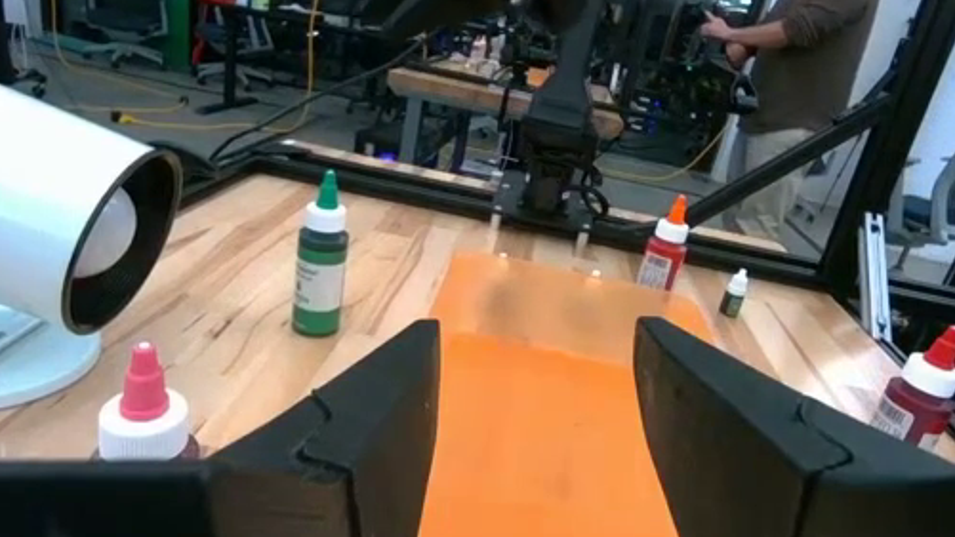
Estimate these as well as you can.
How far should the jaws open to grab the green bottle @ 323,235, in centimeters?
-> 3.3 cm
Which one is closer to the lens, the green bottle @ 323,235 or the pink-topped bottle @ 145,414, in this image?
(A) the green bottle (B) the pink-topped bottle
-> B
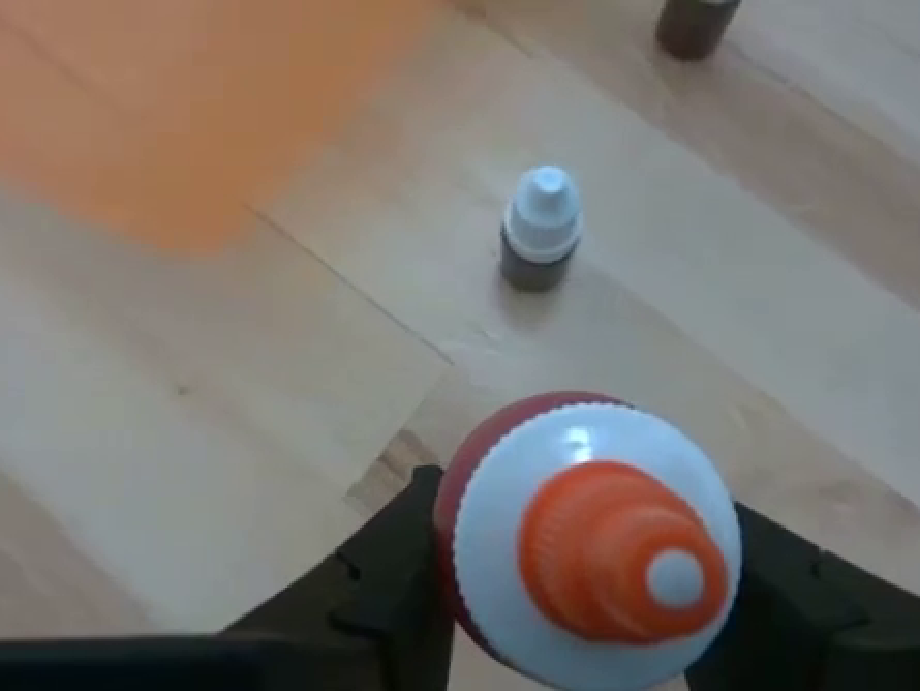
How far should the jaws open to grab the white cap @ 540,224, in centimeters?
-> 1.5 cm
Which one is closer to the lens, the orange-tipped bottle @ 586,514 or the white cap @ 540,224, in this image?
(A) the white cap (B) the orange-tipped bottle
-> B
